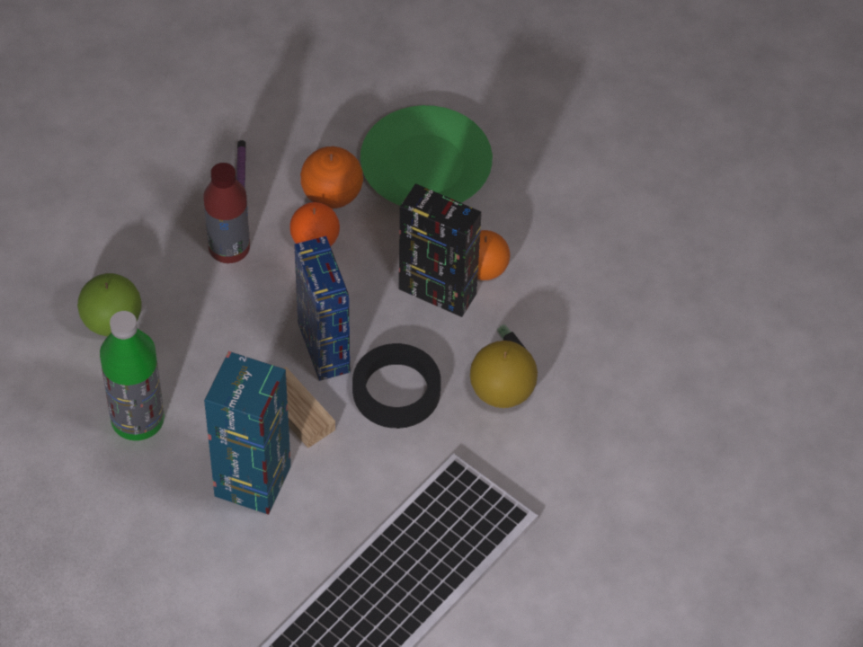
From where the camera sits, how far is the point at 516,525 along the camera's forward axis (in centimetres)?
292.3

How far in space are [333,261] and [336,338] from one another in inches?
3.94

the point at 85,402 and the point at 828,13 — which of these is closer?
the point at 85,402

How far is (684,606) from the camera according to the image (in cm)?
288.7

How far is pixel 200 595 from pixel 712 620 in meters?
0.59

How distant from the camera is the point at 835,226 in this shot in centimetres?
319.3

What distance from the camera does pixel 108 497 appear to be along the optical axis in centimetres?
295.2

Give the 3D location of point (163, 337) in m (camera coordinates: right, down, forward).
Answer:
(-0.330, 0.017, 3.079)

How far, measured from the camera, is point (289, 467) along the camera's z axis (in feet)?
9.76

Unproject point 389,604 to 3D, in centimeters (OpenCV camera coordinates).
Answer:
(-4.8, 32.1, 286.2)

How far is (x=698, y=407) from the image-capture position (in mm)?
3037

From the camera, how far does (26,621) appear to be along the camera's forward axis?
9.384 feet

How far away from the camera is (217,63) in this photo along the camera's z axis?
332.3cm

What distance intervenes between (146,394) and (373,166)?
0.48m

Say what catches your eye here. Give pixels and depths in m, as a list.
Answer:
- bottle (226, 216): 3.060 m

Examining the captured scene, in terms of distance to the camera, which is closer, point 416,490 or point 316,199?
point 416,490

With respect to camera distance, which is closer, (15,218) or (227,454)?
(227,454)

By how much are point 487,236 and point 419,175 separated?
16.7cm
